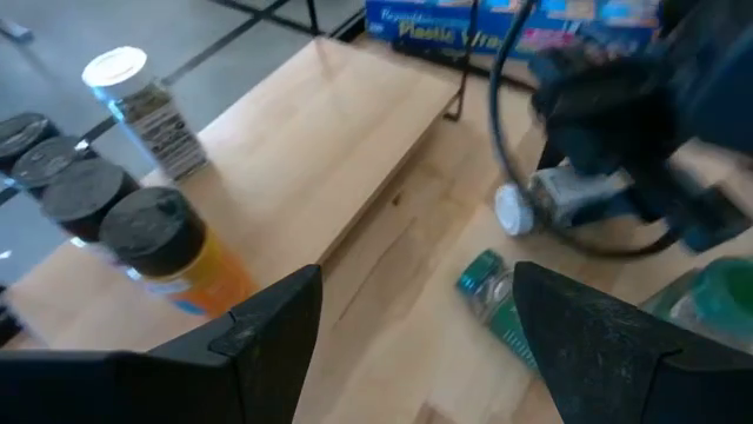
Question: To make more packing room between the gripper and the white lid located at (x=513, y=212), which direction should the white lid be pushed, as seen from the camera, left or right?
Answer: right

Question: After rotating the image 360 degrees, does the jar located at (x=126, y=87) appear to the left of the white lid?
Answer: yes

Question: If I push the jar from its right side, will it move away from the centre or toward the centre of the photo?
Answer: away from the centre

